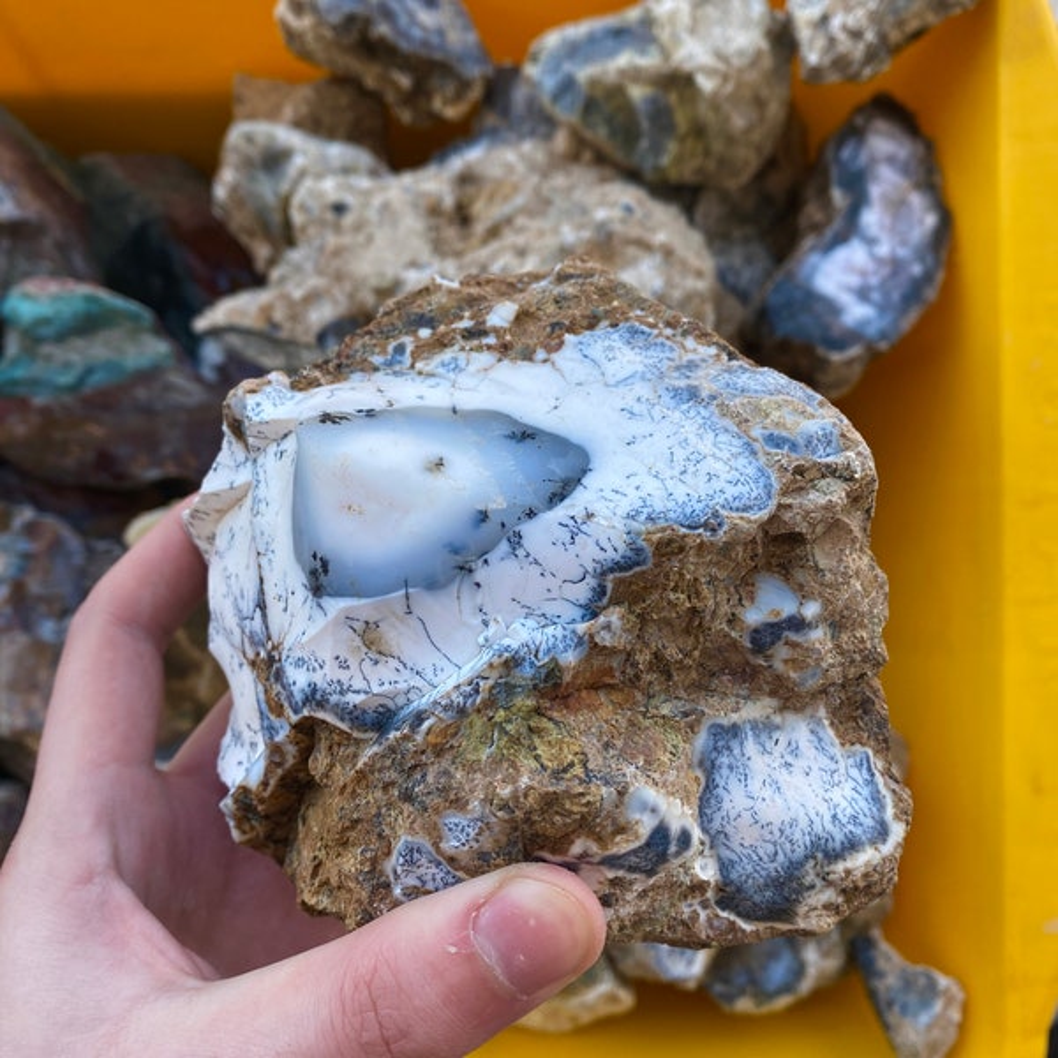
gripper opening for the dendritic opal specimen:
4 in
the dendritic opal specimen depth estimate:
8 in
